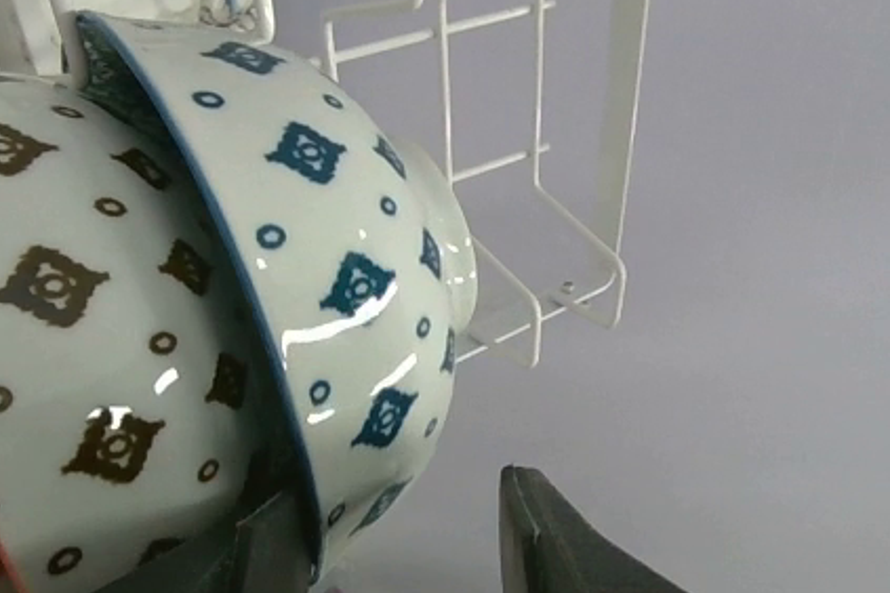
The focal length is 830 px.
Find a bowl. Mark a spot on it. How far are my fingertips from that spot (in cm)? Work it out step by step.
Where the fingertips would meet: pixel (405, 483), depth ≈ 14.9 cm
Bowl: pixel (341, 223), depth ≈ 12.4 cm
Forward = object depth − fingertip depth = 12.4 − 14.9 = -2.5 cm
Right of the fingertips ≈ -0.8 cm
Down from the fingertips ≈ -4.2 cm
Straight-line distance = √(forward² + right² + down²) = √((-2.5)² + (-0.8)² + (-4.2)²) = 5.0 cm
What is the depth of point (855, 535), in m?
0.587
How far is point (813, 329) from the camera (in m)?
0.514
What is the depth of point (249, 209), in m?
0.114
